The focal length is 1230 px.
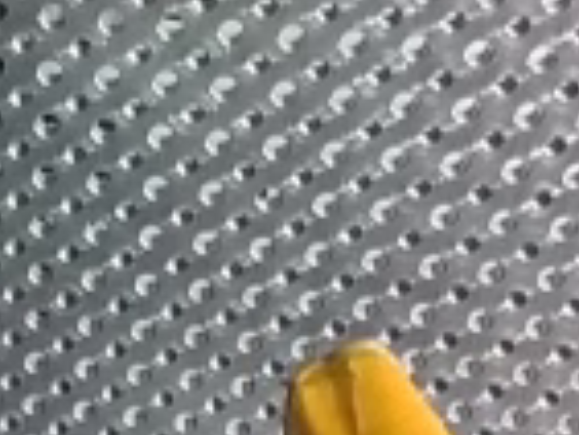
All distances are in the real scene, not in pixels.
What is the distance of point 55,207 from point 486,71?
15.1 cm

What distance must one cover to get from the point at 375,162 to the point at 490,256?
53 mm

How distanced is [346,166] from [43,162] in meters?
0.104

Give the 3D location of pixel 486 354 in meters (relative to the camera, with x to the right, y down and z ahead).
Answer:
(0.068, 0.049, 0.461)

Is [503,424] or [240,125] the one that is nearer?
[240,125]

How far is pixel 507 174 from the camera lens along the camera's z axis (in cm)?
43.3

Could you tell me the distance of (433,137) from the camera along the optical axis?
0.428 m

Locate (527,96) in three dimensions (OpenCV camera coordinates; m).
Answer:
(0.075, -0.039, 0.420)

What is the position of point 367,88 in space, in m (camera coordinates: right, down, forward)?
(0.025, -0.042, 0.416)

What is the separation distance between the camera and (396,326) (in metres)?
0.456

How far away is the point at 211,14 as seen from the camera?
15.86 inches

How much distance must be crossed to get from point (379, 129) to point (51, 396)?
159 mm

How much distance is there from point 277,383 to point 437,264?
0.241ft

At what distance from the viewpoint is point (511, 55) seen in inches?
16.28

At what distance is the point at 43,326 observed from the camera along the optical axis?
453 mm

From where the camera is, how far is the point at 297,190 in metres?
0.432

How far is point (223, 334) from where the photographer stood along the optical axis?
45.5cm

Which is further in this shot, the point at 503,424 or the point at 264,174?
the point at 503,424

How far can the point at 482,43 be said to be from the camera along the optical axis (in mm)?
415

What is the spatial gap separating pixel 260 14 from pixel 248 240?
0.082m
